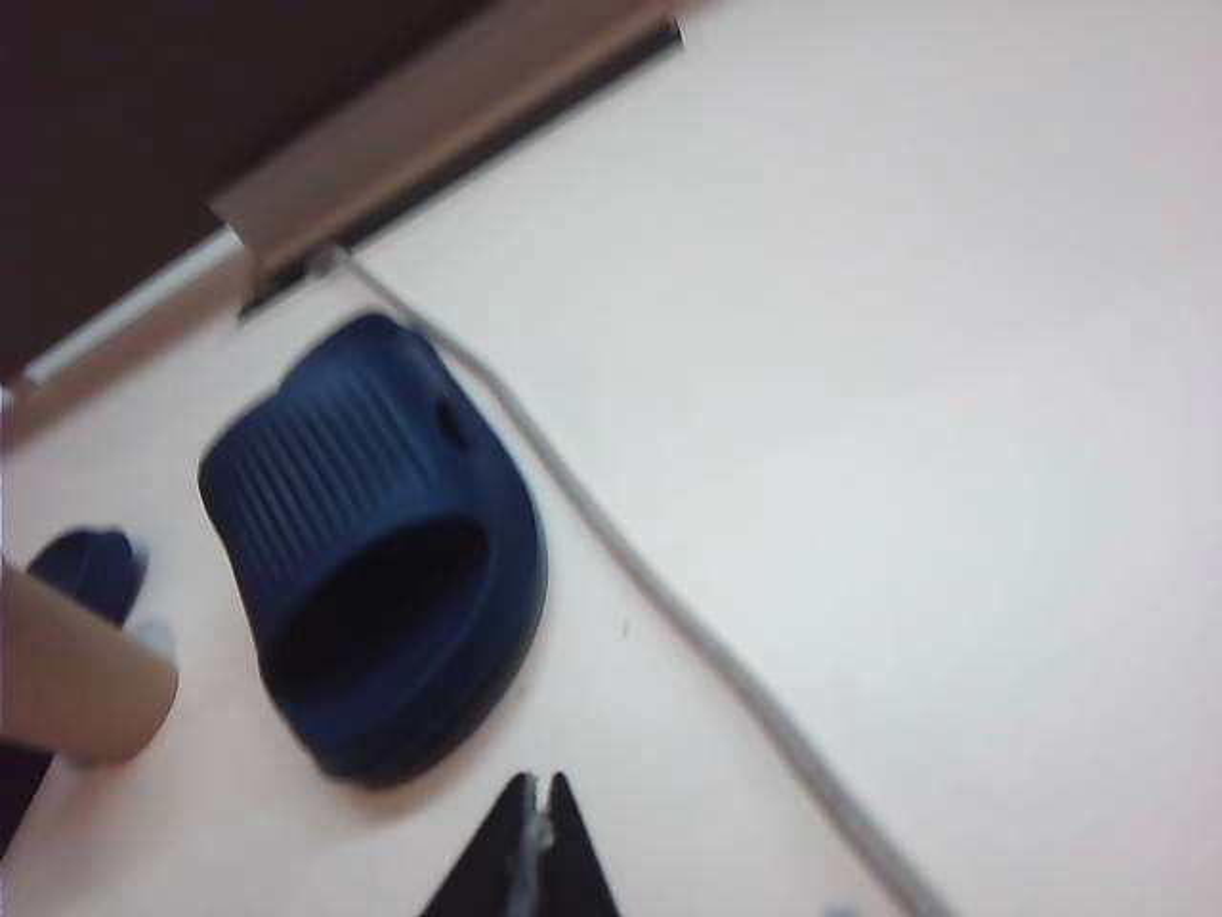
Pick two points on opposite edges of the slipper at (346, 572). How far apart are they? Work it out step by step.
Real size ≈ 11.1 cm
Edge pixels: (254, 639), (509, 457)
Size in the image = sqrt((509 - 254)^2 + (639 - 457)^2) = 313 px
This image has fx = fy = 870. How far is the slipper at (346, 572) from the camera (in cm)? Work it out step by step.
Distance from the camera = focal length * real size / size in the image = 870 * 11.1 / 313 = 30.9 cm
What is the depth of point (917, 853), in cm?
19.7
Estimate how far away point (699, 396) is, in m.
0.328
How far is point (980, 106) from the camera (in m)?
0.346
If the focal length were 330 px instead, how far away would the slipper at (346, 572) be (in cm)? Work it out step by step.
Distance from the camera = focal length * real size / size in the image = 330 * 11.1 / 313 = 11.7 cm
